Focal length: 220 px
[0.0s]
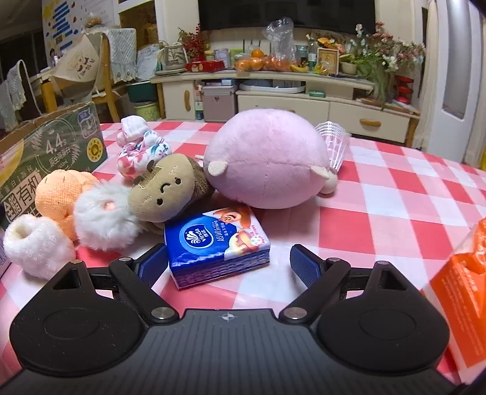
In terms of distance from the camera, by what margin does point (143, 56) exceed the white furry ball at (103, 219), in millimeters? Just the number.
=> 1271
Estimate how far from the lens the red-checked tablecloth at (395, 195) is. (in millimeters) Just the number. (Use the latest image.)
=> 235
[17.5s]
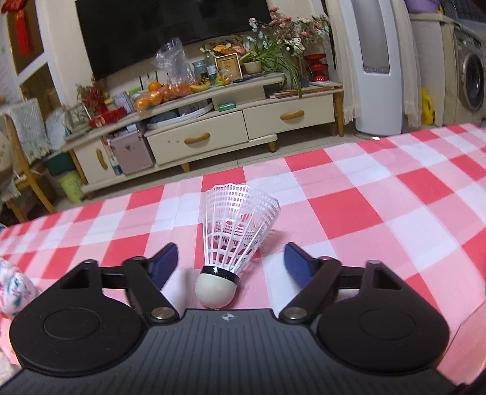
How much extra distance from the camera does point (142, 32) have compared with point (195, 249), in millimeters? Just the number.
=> 782
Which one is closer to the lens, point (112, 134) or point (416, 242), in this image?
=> point (416, 242)
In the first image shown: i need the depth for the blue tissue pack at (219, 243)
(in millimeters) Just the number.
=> 161
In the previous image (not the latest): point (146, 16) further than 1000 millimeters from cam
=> yes
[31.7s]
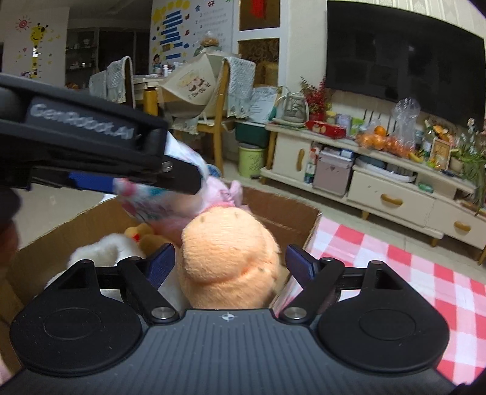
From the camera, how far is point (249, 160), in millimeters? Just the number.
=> 1560
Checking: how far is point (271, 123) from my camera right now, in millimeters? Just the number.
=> 1381
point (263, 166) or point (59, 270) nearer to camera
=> point (59, 270)
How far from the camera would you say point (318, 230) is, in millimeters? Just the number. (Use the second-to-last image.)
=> 198
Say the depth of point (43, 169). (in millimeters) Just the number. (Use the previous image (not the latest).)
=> 1172
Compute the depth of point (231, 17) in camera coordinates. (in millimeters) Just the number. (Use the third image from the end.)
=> 1149
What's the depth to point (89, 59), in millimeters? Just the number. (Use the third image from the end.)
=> 1105
